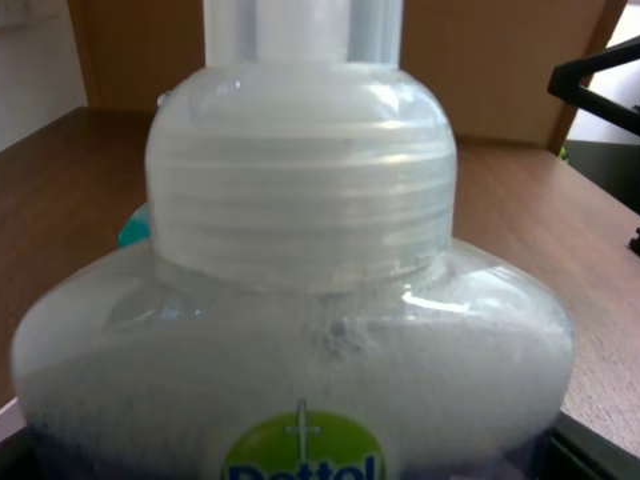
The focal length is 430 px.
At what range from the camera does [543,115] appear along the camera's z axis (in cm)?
73.0

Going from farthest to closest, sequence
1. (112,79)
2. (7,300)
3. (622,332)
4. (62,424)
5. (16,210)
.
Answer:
1. (112,79)
2. (16,210)
3. (622,332)
4. (7,300)
5. (62,424)

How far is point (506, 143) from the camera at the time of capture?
73.7 cm

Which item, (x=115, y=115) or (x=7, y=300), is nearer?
(x=7, y=300)

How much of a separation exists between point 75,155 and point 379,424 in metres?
0.61

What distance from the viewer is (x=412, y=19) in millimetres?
664

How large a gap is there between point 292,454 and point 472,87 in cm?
76.4

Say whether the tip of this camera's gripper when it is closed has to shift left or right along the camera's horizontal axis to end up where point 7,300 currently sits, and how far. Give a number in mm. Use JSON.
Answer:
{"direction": "left", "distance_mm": 228}

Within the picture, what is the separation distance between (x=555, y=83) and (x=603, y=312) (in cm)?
21.2

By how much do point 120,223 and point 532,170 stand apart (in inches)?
21.92

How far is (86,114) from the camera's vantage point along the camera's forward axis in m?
0.70

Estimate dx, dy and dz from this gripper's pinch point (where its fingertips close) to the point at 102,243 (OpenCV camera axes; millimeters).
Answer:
(-193, -31, 289)

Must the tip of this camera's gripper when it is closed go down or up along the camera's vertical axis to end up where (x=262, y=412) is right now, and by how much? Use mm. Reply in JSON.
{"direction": "up", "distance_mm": 17}

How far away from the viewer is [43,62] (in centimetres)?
62.2

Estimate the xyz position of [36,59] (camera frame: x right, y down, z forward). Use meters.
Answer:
(-0.408, -0.260, 0.603)

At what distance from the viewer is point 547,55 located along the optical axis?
0.69 m

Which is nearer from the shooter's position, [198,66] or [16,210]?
[16,210]

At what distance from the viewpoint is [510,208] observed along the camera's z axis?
51.8 centimetres

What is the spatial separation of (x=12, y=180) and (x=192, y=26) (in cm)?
38.2

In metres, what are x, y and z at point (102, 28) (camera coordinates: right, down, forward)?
(-0.364, -0.353, 0.705)

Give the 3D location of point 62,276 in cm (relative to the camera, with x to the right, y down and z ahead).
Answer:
(-20.7, 2.9, 33.8)

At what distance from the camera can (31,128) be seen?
603mm

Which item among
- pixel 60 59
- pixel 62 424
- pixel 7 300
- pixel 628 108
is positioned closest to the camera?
pixel 62 424

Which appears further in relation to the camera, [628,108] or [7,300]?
[7,300]

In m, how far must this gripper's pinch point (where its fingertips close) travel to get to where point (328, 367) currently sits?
0.06

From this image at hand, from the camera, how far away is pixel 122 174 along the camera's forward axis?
0.51m

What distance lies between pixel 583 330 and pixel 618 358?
0.097 feet
